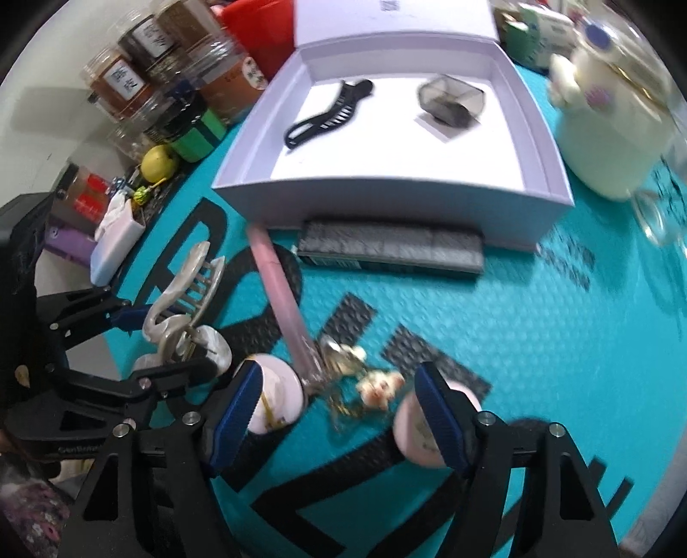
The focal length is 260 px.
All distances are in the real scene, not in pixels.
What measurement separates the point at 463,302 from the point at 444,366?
1.58 inches

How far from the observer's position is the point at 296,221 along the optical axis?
182 mm

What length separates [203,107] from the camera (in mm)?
226

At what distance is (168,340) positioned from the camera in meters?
0.127

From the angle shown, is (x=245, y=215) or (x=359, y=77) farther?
(x=359, y=77)

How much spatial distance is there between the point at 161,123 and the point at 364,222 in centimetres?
29.5

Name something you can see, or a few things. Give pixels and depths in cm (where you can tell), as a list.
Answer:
- long black carton (390, 253): 15.0 cm
- cream character pot (609, 124)
- charm keychain (365, 377)

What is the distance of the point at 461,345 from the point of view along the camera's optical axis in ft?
0.465

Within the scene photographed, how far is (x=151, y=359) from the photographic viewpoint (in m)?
0.133

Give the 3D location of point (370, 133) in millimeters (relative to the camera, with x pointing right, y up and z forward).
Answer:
(28, 139, 200)

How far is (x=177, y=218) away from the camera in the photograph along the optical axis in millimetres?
249

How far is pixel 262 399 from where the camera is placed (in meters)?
0.153

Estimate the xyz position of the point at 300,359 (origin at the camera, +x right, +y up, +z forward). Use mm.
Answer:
(-22, -38, 149)

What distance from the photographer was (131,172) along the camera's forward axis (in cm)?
29.5

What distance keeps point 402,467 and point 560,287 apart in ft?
0.504

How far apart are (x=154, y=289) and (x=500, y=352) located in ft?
0.999

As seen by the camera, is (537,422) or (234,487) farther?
(234,487)

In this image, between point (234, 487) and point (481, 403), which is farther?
point (234, 487)
